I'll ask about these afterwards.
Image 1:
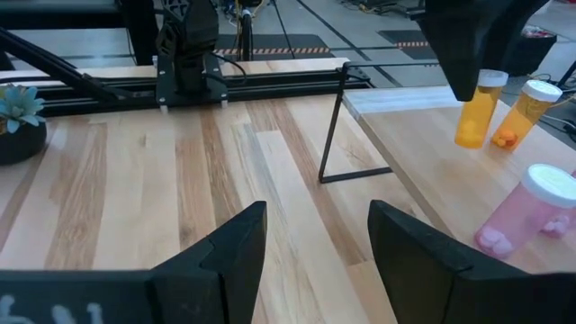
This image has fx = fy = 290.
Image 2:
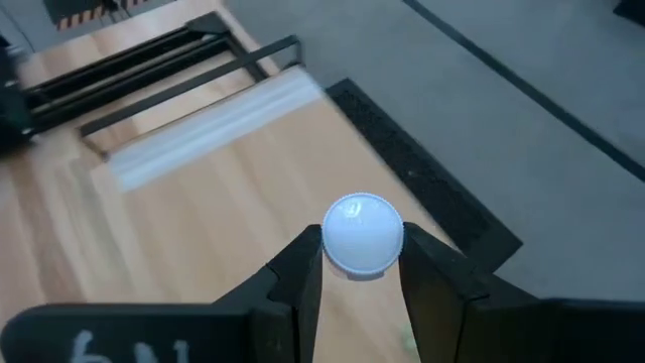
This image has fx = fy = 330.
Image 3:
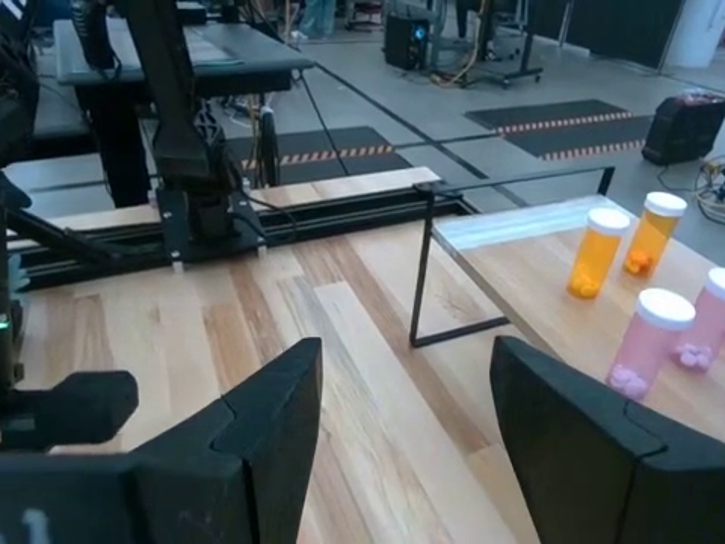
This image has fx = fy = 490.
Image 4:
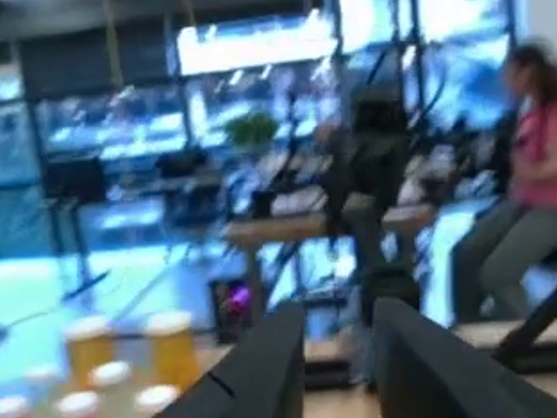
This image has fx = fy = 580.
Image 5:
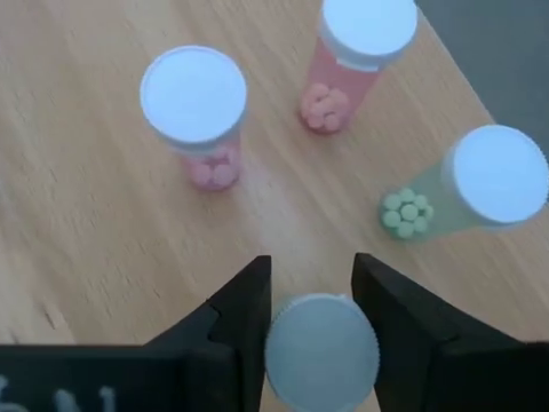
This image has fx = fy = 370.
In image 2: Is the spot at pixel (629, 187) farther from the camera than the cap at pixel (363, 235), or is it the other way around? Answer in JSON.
{"value": "spot at pixel (629, 187)"}
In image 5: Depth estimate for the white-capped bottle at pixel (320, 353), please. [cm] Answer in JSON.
{"value_cm": 8.1}
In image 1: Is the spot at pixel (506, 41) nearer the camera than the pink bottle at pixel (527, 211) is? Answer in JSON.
{"value": false}
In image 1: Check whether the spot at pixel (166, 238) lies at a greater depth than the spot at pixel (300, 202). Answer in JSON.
{"value": false}
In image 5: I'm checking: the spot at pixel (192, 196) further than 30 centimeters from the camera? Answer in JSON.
{"value": false}
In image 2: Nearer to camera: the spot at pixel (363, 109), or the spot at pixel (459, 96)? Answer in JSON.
{"value": "spot at pixel (363, 109)"}
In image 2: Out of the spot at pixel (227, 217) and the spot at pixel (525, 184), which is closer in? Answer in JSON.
{"value": "spot at pixel (227, 217)"}
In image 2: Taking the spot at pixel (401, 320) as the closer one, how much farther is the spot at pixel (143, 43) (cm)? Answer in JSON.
{"value_cm": 31.5}
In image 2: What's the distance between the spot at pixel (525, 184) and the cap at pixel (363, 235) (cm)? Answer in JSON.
{"value_cm": 151.6}
